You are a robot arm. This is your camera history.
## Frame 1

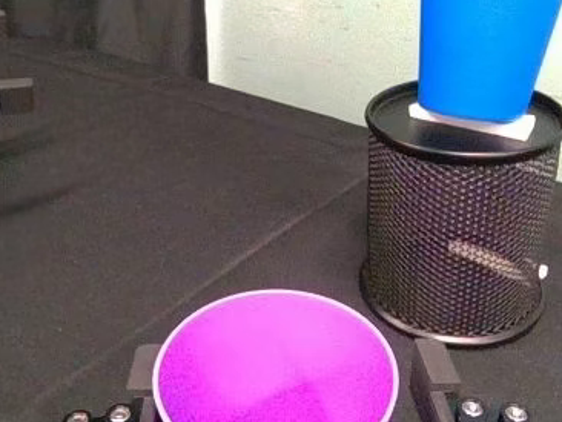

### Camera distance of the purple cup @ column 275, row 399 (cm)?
17.5 centimetres

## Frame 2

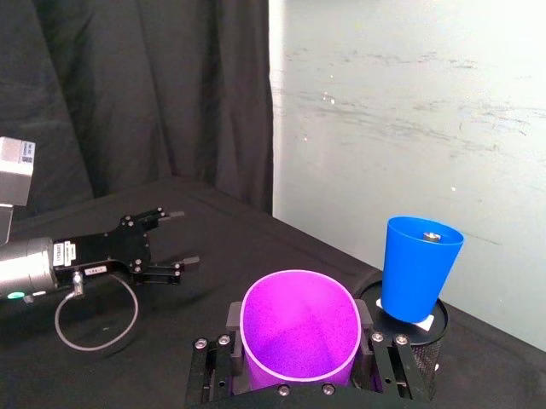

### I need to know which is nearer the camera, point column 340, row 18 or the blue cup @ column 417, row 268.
The blue cup @ column 417, row 268

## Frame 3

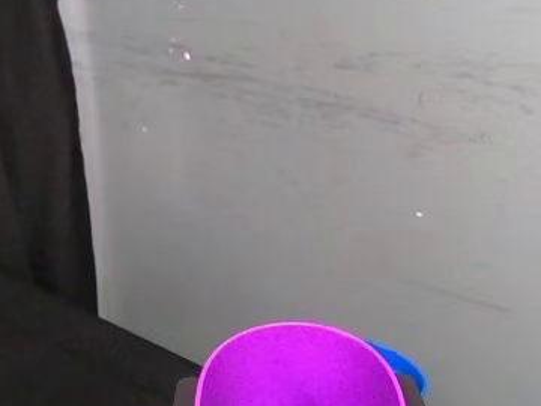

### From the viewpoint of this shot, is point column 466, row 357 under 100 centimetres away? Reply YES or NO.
YES

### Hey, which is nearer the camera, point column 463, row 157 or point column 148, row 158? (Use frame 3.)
Point column 463, row 157

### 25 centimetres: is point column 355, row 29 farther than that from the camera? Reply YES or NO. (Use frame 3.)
YES

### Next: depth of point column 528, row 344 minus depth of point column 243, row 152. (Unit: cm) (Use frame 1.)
-18.3 centimetres

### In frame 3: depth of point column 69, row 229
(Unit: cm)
89.3 centimetres

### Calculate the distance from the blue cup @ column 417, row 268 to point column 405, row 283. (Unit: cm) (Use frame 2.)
1.8 centimetres

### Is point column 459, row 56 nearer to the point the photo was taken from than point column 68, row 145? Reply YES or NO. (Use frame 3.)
YES

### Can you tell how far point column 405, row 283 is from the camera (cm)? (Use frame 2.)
28.4 centimetres

